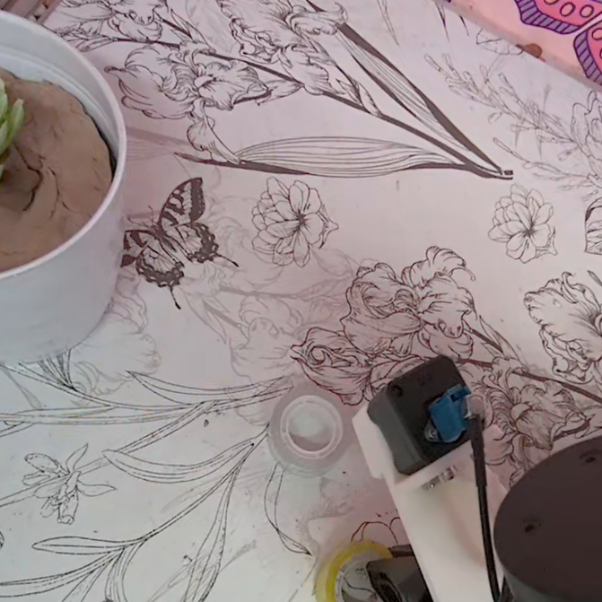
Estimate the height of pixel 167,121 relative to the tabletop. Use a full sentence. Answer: Relative to the tabletop, the height of pixel 167,121 is 0.0 inches.
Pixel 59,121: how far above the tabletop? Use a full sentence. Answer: Relative to the tabletop, the height of pixel 59,121 is 3.6 inches.
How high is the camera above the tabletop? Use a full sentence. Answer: The camera is 13.3 inches above the tabletop.
